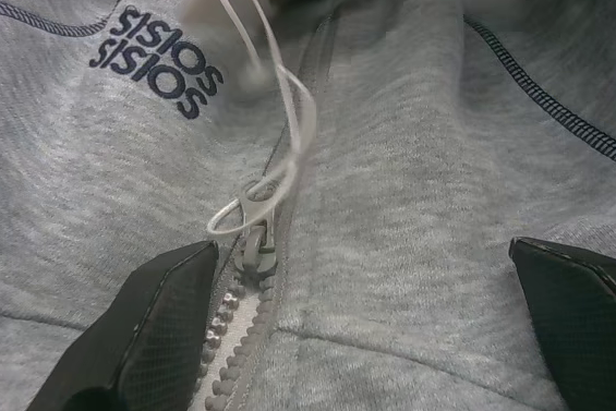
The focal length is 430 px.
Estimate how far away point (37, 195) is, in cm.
9.9
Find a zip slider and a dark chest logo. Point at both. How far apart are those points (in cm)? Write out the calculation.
Zip slider: pixel (256, 261), depth: about 10.2 cm
Dark chest logo: pixel (137, 44), depth: about 12.1 cm
Gap across the image: about 7.0 cm
Depth gap = 12.1 - 10.2 = 1.9 cm
Distance = sqrt(gap across the image^2 + depth gap^2) = sqrt(7.0^2 + 1.9^2) = 7.3 cm
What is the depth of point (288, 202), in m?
0.113
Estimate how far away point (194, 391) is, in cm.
8.8
